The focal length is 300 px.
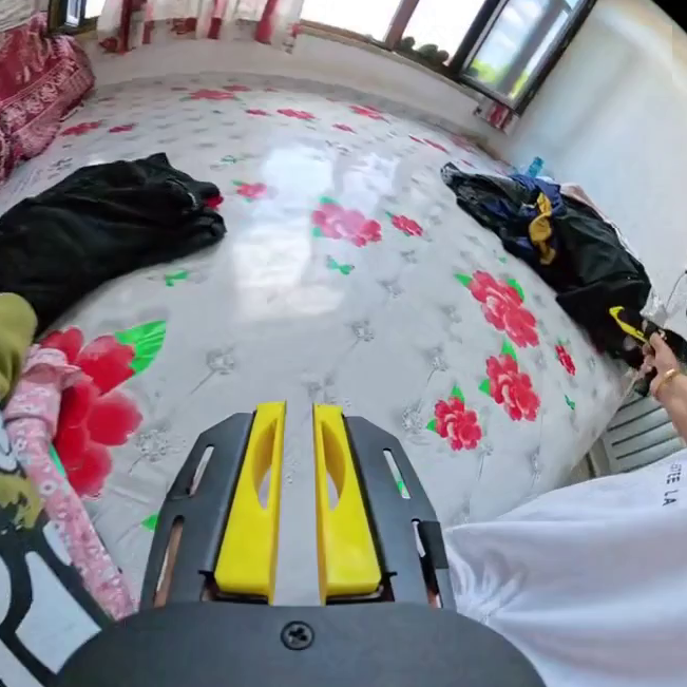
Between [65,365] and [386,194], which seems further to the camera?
[386,194]

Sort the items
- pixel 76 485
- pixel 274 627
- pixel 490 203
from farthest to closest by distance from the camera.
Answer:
pixel 490 203 → pixel 76 485 → pixel 274 627

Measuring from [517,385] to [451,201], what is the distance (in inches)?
29.47

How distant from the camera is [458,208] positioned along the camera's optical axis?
994mm

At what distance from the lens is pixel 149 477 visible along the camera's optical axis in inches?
10.34

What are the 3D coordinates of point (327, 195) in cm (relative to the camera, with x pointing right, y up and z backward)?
(-3.2, 38.1, -72.7)

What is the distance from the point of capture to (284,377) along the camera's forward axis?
0.39 metres

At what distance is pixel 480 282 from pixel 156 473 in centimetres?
78.9

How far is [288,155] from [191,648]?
40.53 inches

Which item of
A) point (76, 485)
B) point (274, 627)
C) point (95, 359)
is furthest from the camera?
point (95, 359)

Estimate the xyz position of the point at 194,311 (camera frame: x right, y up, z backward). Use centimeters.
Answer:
(-21.6, 5.3, -40.4)

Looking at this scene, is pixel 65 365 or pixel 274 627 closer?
pixel 274 627

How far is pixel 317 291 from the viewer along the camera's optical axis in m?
0.50

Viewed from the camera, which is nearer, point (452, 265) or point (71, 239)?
point (71, 239)

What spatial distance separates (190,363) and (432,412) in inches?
14.21

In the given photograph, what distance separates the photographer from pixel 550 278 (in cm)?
94.6

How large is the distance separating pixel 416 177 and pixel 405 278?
65.9cm

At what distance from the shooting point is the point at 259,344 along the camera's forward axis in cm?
40.9

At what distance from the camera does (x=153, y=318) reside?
1.233 ft

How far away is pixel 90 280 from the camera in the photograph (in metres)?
0.35

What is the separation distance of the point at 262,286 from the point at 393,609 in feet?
1.56

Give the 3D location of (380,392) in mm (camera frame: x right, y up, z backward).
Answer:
(55, -69, -430)

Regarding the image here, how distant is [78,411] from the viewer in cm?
26.7
